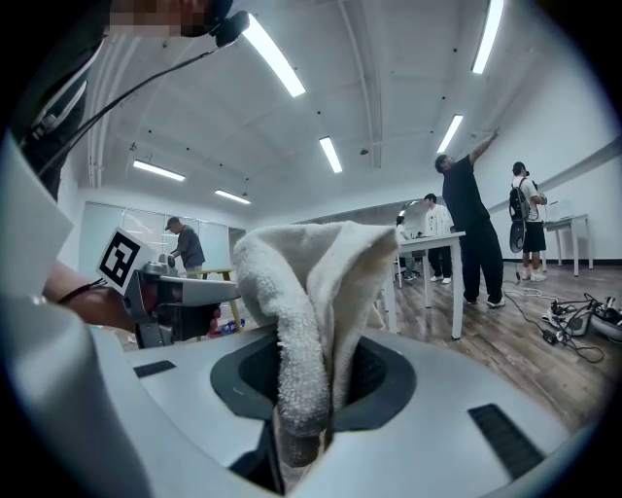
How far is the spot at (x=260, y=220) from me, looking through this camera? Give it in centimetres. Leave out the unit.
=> 567.9
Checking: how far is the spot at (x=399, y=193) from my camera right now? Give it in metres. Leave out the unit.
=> 3.805
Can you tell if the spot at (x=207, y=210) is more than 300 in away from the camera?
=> No.
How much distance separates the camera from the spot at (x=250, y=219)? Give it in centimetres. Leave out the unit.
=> 589.6
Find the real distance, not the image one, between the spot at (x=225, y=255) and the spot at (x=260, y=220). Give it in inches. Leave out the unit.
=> 76.6
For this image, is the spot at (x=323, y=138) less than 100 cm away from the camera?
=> No.
